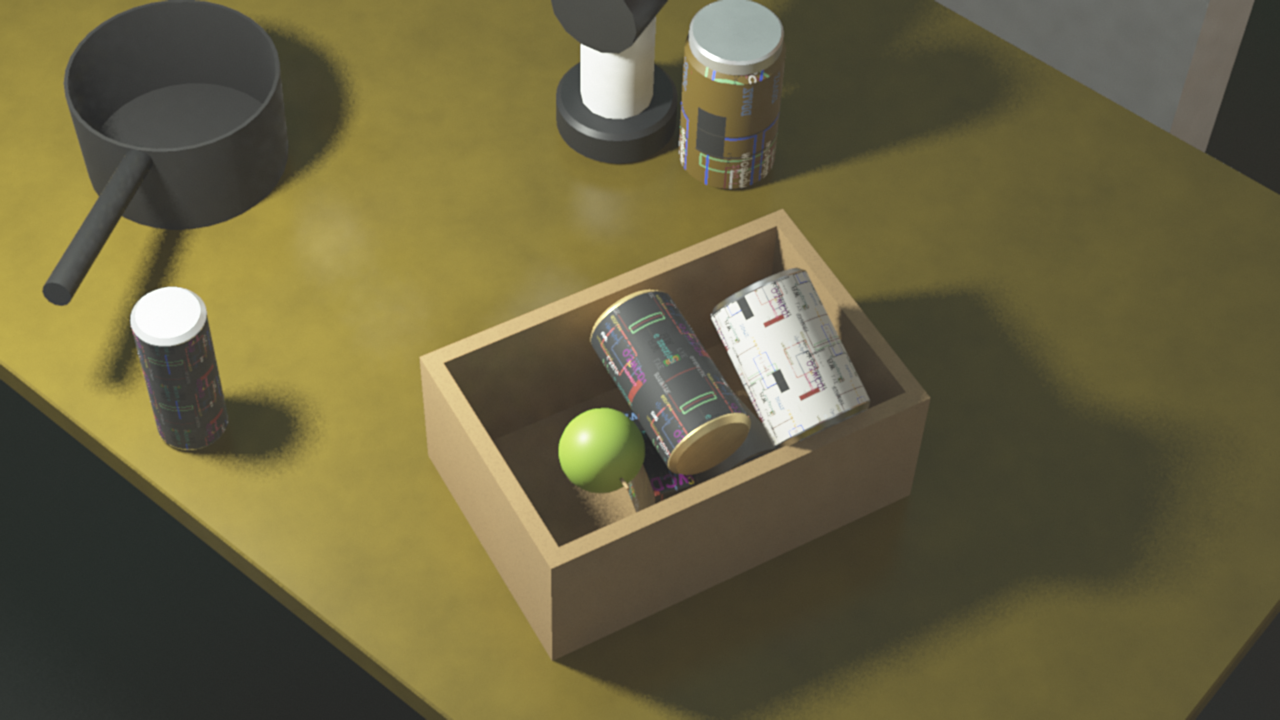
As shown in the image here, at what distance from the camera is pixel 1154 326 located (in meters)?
1.766

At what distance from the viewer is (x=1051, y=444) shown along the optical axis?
1693mm

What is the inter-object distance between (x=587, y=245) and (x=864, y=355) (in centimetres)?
29.5

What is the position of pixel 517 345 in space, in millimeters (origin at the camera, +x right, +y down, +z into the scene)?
(-88, -10, 1606)

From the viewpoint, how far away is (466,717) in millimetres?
1539

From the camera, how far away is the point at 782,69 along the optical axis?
5.789 ft

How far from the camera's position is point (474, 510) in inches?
63.24

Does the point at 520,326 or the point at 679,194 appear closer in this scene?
the point at 520,326

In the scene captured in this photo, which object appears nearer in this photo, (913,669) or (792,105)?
(913,669)

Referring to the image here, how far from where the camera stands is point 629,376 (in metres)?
1.559

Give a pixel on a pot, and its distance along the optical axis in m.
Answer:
(171, 102), 1.885 m

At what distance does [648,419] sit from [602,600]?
0.129 metres

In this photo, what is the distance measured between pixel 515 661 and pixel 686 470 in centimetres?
18.0

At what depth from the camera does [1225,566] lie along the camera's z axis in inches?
64.15

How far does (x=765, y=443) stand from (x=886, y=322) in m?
0.210

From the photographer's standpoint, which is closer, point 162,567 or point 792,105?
point 792,105

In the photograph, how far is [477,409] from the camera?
1639 mm

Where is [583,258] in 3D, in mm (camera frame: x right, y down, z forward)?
(-45, -82, 1795)
